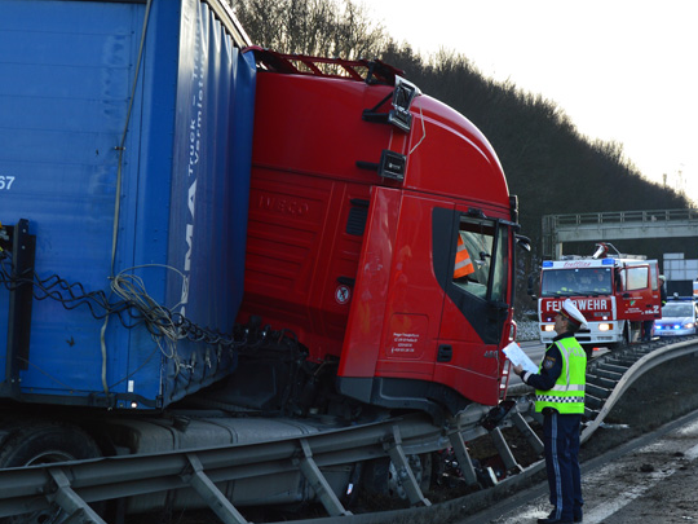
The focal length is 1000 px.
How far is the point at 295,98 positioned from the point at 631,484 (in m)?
4.31

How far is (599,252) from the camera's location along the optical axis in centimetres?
2541

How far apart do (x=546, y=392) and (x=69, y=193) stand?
3.82m

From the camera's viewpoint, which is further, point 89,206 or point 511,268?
point 511,268

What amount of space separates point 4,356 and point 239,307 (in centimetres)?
259

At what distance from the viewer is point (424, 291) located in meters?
7.33

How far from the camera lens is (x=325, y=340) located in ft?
23.7

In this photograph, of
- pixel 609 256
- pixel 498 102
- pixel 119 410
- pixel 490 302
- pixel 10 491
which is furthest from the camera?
pixel 498 102

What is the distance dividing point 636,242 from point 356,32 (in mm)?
43441

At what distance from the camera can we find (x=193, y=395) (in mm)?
6968

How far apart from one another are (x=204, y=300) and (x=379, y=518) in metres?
1.84

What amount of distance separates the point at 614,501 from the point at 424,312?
2164mm

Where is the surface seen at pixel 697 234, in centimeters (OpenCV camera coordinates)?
(2347, -182, 6745)

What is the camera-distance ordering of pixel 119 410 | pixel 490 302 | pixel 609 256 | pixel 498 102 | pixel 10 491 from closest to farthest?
pixel 10 491 < pixel 119 410 < pixel 490 302 < pixel 609 256 < pixel 498 102

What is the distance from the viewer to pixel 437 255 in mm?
7447

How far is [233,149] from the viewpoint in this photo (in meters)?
6.88

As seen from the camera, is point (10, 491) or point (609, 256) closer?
point (10, 491)

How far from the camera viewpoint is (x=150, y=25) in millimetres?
5067

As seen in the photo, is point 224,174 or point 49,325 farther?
point 224,174

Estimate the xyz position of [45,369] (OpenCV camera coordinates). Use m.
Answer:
(-1.53, 0.54, 5.01)

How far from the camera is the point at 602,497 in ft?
26.0

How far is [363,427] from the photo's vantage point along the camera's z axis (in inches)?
268

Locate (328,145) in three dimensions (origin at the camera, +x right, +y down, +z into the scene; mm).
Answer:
(-146, -847, 7299)
